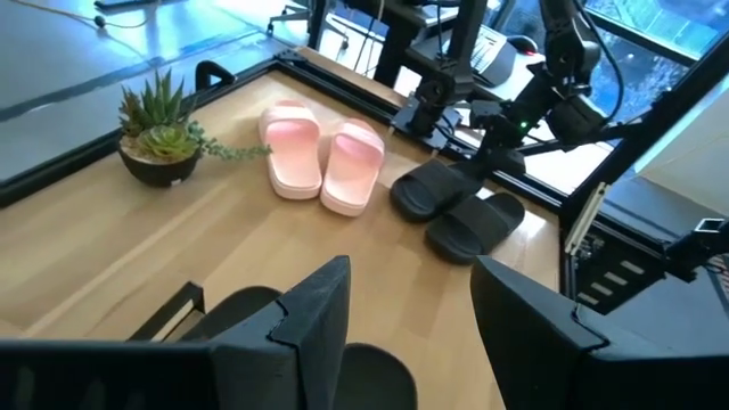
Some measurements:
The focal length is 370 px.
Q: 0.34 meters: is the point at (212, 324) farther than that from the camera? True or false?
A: false
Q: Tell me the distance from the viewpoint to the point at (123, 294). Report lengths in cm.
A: 41.1 centimeters
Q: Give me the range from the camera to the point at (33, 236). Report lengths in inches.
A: 16.7 inches
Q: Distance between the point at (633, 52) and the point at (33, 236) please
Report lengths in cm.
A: 368.4 centimeters
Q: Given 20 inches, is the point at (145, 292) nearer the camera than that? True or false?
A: true
